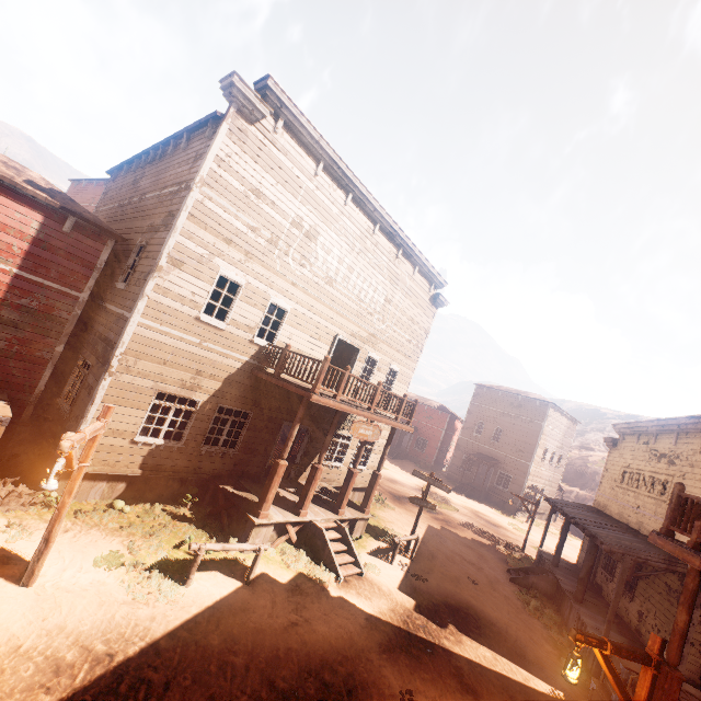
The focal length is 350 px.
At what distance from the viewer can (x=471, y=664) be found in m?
8.88

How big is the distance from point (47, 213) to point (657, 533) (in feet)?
54.7

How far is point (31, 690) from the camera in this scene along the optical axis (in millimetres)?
4723

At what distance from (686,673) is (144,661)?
14.1m

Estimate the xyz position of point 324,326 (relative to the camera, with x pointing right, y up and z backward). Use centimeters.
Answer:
(-104, 95, -1412)

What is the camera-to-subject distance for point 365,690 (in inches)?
269

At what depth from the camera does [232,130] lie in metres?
10.0

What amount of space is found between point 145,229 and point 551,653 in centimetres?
1836

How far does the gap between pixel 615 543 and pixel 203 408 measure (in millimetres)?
13917

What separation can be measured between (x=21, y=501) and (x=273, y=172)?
11.0m

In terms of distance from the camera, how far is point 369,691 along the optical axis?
6.84 metres

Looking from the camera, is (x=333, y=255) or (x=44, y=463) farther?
(x=333, y=255)

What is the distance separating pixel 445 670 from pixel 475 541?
12.9 m

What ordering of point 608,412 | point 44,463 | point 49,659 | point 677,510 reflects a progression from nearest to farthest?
point 49,659 → point 677,510 → point 44,463 → point 608,412

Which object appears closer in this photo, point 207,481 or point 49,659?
point 49,659

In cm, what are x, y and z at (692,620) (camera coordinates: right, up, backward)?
(983, -775, -1006)

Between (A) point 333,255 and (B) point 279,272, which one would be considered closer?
(B) point 279,272

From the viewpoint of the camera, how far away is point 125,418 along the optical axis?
31.2 feet

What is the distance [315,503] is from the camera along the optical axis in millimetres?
12953

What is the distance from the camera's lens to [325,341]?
564 inches

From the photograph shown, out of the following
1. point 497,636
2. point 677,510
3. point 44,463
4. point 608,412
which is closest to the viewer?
point 677,510

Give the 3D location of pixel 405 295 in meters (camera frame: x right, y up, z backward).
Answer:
(2.79, 2.79, -17.67)

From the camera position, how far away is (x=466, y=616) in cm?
1114
